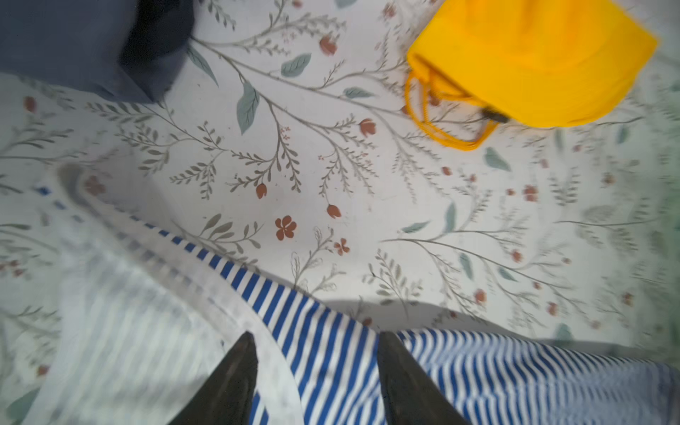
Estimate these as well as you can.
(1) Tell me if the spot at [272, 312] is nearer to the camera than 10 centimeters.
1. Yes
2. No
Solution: 2. No
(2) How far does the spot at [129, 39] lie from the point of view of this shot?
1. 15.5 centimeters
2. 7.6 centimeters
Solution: 1. 15.5 centimeters
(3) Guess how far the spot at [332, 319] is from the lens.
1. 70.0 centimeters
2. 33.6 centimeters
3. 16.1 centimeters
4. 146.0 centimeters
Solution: 3. 16.1 centimeters
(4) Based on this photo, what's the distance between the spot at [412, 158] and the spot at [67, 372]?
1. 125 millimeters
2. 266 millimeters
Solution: 2. 266 millimeters
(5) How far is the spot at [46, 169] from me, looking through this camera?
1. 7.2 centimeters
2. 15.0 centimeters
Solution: 2. 15.0 centimeters
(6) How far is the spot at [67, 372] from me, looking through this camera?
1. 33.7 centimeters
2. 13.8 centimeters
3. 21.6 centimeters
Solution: 2. 13.8 centimeters
